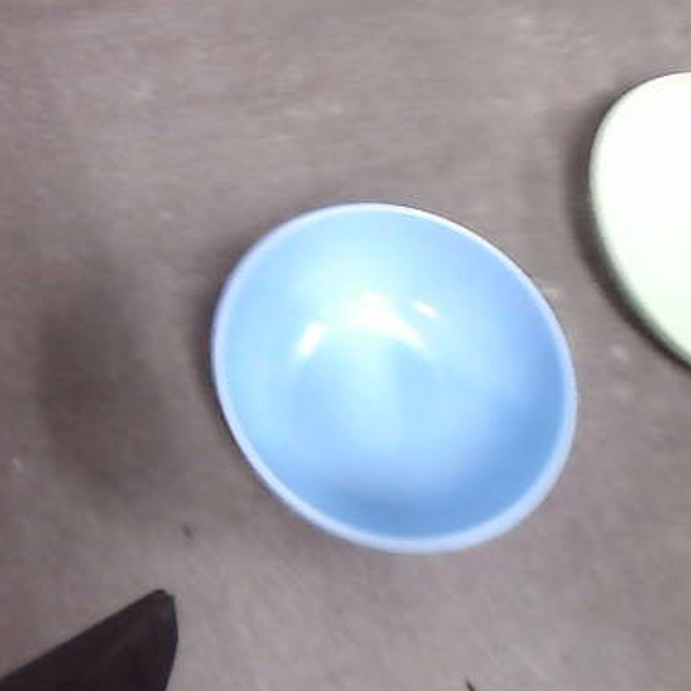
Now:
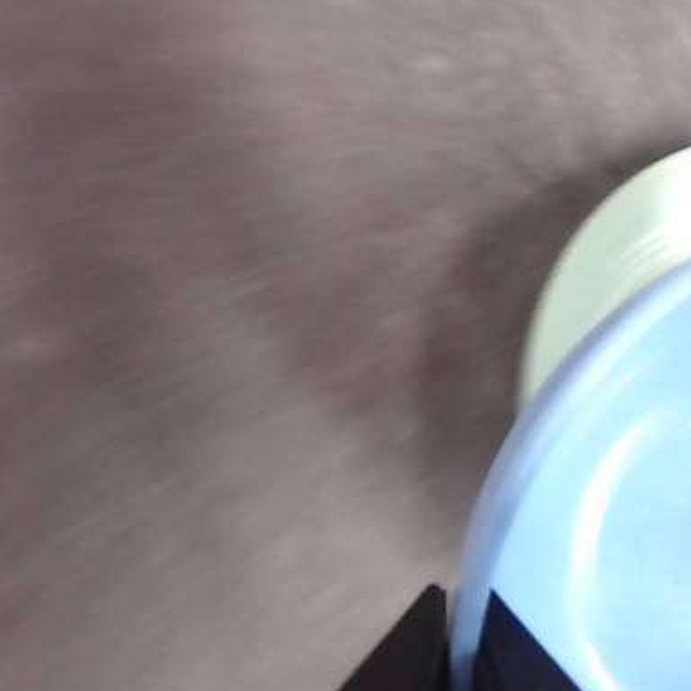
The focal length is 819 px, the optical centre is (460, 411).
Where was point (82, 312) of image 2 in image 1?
[345, 105]
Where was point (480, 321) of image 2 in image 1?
[568, 159]
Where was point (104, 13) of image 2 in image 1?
out of view
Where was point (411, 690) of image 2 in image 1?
on the gripper
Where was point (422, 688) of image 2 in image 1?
on the gripper
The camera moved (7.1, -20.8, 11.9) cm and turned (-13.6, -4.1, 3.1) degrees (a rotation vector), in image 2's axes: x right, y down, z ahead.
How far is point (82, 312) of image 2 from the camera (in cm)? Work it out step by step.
Same point in image 1: (345, 105)
Lens distortion: small
Corrected for the turn = (345, 105) rotated by (13.6, 4.1, -3.1) degrees = (370, -133)
Disparity in y = -133 − 312 = -445 px
Pixels from centre = -133 − 411 = -544 px
Depth = (focal length × move down − pixels from centre × move ahead) ÷ disparity = (819 × (-20.8) − (-544) × 11.9) ÷ (-445) = (-17035.2 − (-6473.6)) ÷ (-445) = -10561.6 ÷ (-445) = 23.7 cm
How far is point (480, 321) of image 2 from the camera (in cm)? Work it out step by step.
Same point in image 1: (568, 159)
Lens distortion: small
Corrected for the turn = (568, 159) rotated by (13.6, 4.1, -3.1) degrees = (623, -88)
Disparity in y = -88 − 321 = -409 px
Pixels from centre = -88 − 411 = -499 px
Depth = (focal length × move down − pixels from centre × move ahead) ÷ disparity = (819 × (-20.8) − (-499) × 11.9) ÷ (-409) = (-17035.2 − (-5938.1)) ÷ (-409) = -11097.1 ÷ (-409) = 27.1 cm
